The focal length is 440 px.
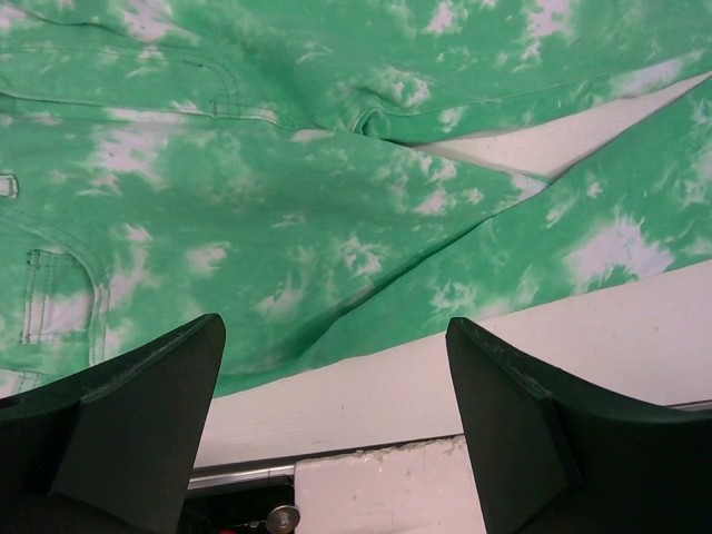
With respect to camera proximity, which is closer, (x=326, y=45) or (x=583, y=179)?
(x=326, y=45)

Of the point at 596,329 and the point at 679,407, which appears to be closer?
the point at 596,329

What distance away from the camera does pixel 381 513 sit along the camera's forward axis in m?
0.405

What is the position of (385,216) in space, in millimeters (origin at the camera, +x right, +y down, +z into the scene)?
(24, -42, 316)

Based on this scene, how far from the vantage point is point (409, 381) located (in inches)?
14.81

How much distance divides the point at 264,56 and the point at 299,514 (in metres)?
0.363

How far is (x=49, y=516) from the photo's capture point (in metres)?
0.068

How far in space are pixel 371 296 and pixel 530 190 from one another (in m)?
0.153

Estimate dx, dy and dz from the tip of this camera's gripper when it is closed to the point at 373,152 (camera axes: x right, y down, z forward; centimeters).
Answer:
(2.0, -9.6, 13.5)

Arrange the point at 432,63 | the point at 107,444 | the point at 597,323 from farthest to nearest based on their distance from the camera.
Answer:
the point at 597,323 → the point at 432,63 → the point at 107,444

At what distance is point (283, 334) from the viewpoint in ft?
1.075

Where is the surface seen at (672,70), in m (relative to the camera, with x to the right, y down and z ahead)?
(0.269, -0.171, 0.360)

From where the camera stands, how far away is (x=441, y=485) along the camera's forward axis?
1.366 ft

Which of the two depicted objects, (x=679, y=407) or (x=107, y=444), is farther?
(x=679, y=407)

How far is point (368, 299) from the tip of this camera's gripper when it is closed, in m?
0.191

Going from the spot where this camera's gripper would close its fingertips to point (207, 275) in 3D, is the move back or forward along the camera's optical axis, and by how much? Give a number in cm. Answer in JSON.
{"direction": "forward", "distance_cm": 15.0}

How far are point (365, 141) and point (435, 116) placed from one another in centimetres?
5.8

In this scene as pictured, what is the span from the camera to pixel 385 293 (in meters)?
0.340

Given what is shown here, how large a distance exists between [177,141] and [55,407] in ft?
0.722

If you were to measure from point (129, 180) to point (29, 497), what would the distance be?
224 millimetres

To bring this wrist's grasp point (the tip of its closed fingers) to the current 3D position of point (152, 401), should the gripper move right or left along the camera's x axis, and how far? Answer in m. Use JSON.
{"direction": "left", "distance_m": 0.040}

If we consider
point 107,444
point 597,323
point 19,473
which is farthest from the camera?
point 597,323

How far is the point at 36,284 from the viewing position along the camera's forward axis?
0.851 ft

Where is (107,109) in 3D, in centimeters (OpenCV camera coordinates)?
(-14.3, -9.6, 25.2)

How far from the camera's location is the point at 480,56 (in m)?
0.317

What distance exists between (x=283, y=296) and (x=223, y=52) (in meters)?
0.165

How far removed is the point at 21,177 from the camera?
0.236 meters
